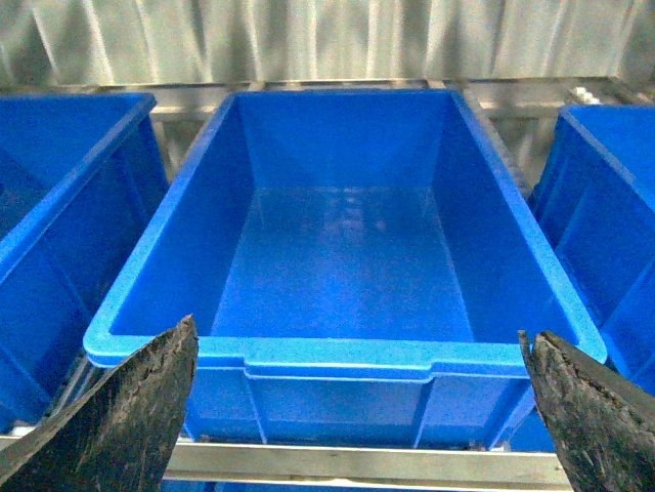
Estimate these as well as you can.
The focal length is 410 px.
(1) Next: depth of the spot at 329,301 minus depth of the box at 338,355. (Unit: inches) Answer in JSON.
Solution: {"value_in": 10.8}
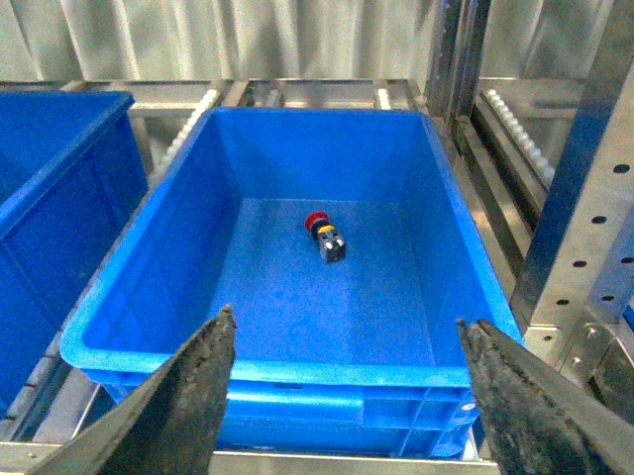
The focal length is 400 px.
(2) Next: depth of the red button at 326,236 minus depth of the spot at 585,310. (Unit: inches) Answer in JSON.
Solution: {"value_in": 7.2}
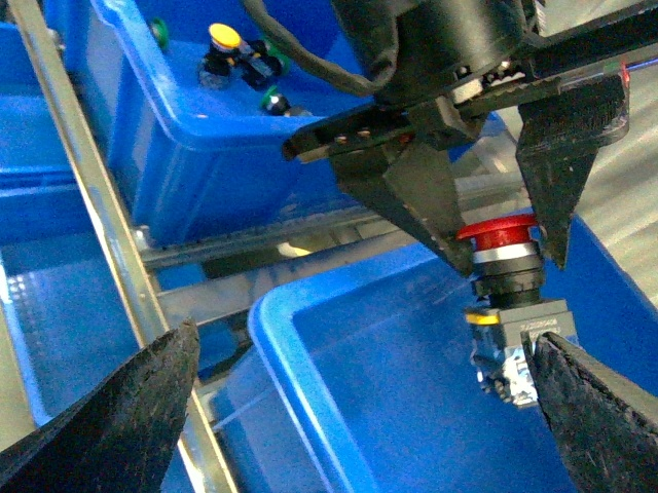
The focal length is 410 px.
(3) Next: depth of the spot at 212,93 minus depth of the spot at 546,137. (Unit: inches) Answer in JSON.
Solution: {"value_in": 15.1}
